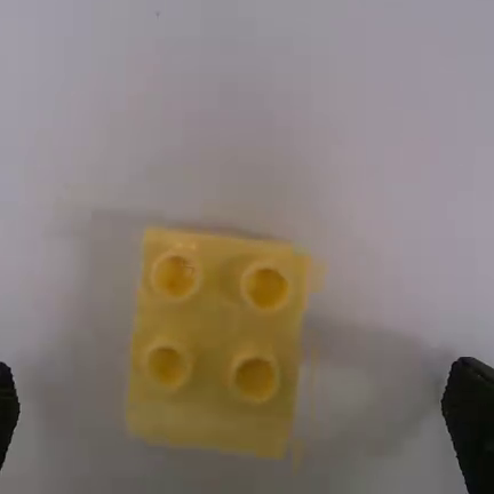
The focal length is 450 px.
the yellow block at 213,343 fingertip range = 1.4 centimeters
